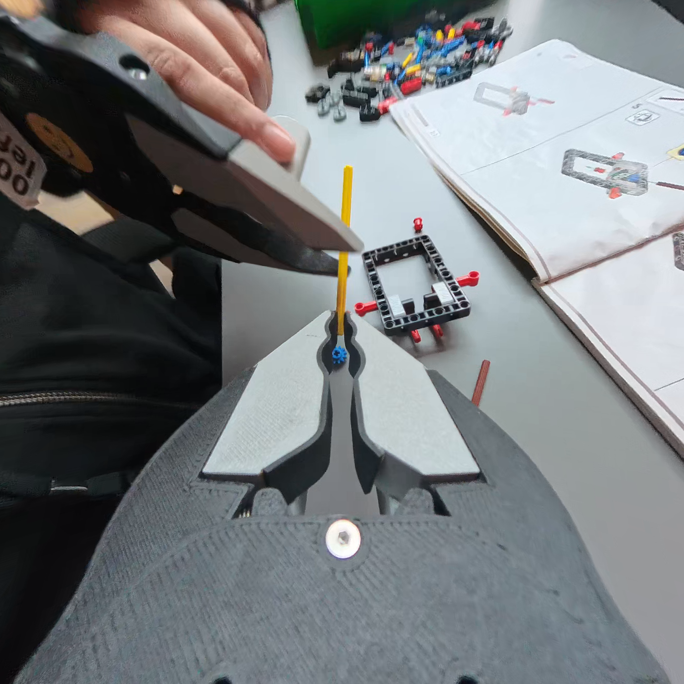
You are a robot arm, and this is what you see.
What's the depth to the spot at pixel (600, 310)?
184 millimetres
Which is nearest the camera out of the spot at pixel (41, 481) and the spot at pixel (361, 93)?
the spot at pixel (41, 481)
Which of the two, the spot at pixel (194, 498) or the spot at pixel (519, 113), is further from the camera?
the spot at pixel (519, 113)
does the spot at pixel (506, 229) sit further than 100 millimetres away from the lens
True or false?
true
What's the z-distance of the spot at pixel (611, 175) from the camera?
221 millimetres
